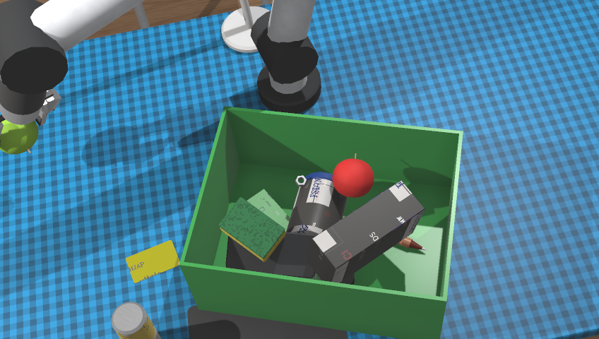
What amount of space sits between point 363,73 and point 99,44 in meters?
0.553

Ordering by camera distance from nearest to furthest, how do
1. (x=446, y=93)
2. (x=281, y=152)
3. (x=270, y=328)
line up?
(x=270, y=328)
(x=281, y=152)
(x=446, y=93)

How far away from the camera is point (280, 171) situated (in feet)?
5.066

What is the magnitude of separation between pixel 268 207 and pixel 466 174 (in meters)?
0.363

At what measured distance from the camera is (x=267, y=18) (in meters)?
1.518

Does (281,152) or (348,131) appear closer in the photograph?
(348,131)

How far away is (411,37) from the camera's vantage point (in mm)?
1698

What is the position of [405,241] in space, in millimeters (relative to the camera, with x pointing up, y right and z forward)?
(-122, 180, 1431)

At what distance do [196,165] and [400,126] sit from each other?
412mm

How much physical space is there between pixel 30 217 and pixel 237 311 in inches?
17.36

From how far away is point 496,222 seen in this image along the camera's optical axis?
4.788ft

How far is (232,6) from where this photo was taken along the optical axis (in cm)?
292.4

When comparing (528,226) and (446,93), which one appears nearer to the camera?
(528,226)

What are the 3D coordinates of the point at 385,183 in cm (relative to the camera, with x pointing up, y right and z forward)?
(-2.6, 15.4, 151.3)

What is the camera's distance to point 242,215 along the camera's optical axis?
1.312m

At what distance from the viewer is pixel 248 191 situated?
1.526m

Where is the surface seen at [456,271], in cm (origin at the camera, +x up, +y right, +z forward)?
(-17.2, 26.4, 141.5)

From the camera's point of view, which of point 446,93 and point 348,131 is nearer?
point 348,131

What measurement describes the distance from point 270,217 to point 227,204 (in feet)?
0.321

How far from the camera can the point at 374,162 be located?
1.477 m

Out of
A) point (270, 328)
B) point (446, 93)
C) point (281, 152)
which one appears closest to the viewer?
point (270, 328)

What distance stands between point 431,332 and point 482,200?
11.37 inches

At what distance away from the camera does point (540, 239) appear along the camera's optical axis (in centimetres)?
143.6
